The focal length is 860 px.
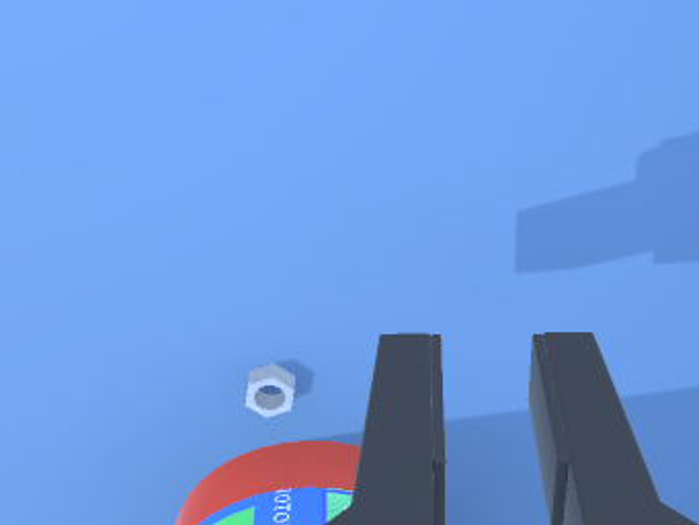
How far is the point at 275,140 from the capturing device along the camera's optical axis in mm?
161

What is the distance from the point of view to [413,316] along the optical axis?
18.0 cm

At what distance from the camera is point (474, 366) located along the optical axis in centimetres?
18.7

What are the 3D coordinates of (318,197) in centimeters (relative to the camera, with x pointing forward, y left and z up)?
(16.6, 0.6, 1.2)

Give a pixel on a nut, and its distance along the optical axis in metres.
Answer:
(265, 400), 0.188 metres

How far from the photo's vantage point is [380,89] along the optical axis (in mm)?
156

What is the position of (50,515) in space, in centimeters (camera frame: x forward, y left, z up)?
(20.6, 6.9, -5.9)

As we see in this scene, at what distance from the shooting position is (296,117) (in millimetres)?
159

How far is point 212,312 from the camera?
17.9cm

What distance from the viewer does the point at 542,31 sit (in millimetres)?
151

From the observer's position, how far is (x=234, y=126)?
0.522ft
